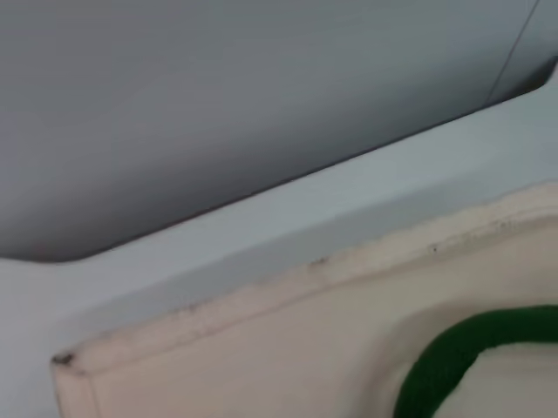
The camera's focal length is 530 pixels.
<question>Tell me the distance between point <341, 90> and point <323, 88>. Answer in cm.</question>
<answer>1.4 cm</answer>
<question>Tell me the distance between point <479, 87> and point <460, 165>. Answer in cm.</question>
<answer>8.9 cm</answer>
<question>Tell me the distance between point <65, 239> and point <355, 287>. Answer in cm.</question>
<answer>17.7 cm</answer>
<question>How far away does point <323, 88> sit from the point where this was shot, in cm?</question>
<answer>29.9 cm</answer>
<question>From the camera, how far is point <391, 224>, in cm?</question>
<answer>29.4 cm</answer>
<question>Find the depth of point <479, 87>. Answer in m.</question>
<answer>0.374 m</answer>
